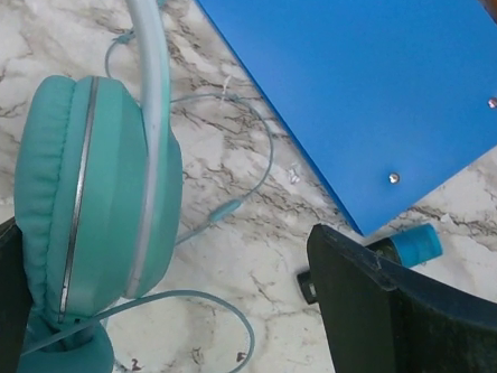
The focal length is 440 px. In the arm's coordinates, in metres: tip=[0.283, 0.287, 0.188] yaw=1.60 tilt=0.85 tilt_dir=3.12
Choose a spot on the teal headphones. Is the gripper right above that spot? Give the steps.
Teal headphones: at (100, 173)
Spot straight below the gripper: (179, 236)
Offset right in the image ≈ -0.023 m
Offset up in the image ≈ 0.022 m
Image right, in the arm's axes = (cos(yaw), sin(yaw)) = (cos(1.60), sin(1.60)) = (-0.029, 1.000)
Image up, in the arm's axes = (-sin(yaw), cos(yaw)) = (-1.000, -0.029)
Move = offset right · image right + offset up · image up = -0.023 · (-0.029, 1.000) + 0.022 · (-1.000, -0.029) = (-0.021, -0.024) m
Goal = tip + move = (0.283, 0.287) + (-0.021, -0.024) = (0.262, 0.263) m
Length of the move = √((-0.021)² + (-0.024)²) = 0.032 m
Lined up (within 0.02 m)? 0.032 ≥ 0.02, so no
